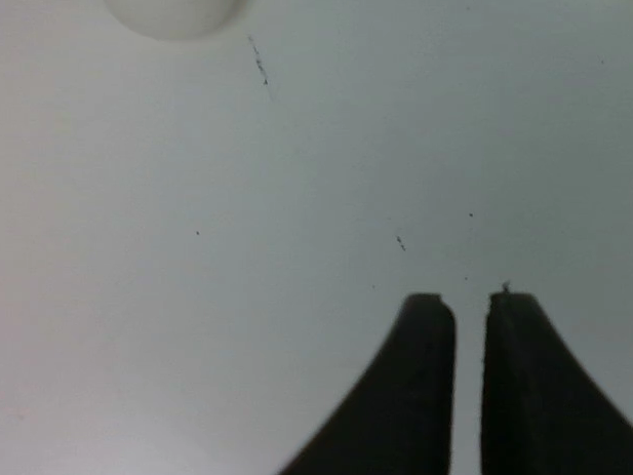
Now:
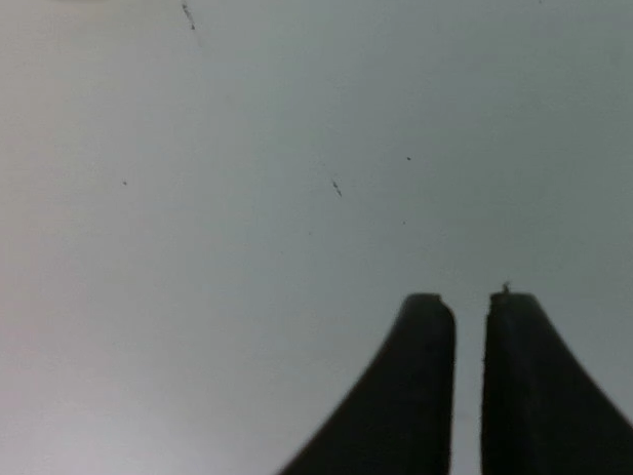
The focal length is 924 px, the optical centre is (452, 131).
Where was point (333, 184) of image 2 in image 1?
[398, 238]
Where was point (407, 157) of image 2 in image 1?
[471, 213]
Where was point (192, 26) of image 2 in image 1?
[266, 81]
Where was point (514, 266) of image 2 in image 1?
[575, 325]
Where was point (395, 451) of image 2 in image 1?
on the gripper
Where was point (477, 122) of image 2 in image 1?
[540, 180]
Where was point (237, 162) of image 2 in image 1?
[305, 215]
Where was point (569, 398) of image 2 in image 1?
on the gripper
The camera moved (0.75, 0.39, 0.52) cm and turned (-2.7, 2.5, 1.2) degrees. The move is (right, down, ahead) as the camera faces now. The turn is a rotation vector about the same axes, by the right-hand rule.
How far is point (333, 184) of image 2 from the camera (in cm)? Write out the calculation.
In image 1: (398, 238)
Lens distortion: small
Corrected for the turn = (398, 238) rotated by (2.7, -2.5, -1.2) degrees = (360, 196)
Shift in x = 360 - 333 = 27 px
Pixels from centre = 360 - 452 = -92 px
Depth = (focal length · move right - pixels from centre · move ahead) / shift = (924 · 0.75 - (-92) · 0.52) / 27 = (693 - (-47.84)) / 27 = 740.84 / 27 = 27.4 cm
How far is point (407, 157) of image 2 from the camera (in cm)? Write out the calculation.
In image 1: (471, 213)
Lens distortion: small
Corrected for the turn = (471, 213) rotated by (2.7, -2.5, -1.2) degrees = (432, 169)
Shift in x = 432 - 407 = 25 px
Pixels from centre = 432 - 452 = -20 px
Depth = (focal length · move right - pixels from centre · move ahead) / shift = (924 · 0.75 - (-20) · 0.52) / 25 = (693 - (-10.4)) / 25 = 703.4 / 25 = 28.1 cm
